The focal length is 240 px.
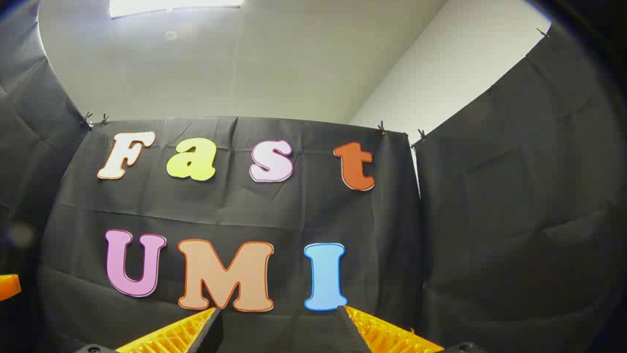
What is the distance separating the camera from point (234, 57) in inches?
76.43

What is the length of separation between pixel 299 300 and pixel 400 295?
1.375ft

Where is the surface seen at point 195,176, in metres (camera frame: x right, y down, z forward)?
(-0.474, -0.017, 0.914)

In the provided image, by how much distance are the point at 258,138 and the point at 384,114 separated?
142.3 cm

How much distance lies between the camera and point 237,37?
1742 millimetres

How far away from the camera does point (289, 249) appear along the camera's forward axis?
83.2 centimetres

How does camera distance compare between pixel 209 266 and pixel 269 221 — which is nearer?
pixel 209 266

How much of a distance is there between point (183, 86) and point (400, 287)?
2586 mm

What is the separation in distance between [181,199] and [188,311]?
487 mm

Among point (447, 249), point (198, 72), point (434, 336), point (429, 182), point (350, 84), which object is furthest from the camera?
point (350, 84)

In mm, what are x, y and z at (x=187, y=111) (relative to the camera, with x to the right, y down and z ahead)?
(-1348, -888, 2397)

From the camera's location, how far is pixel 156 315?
578 millimetres

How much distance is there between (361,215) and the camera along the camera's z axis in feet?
3.238

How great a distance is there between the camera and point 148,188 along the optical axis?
2.718 feet

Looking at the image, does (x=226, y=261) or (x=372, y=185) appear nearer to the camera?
(x=226, y=261)

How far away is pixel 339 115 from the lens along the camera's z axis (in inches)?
112.21

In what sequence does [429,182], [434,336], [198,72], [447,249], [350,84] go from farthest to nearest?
[350,84] → [198,72] → [429,182] → [447,249] → [434,336]

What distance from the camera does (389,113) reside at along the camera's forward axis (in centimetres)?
202.3

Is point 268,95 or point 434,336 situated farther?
point 268,95

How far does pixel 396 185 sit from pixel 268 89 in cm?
185.2

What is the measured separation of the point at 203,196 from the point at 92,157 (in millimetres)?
654

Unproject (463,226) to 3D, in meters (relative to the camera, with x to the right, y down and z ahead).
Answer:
(0.661, 0.202, 0.894)

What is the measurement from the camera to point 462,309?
0.691m
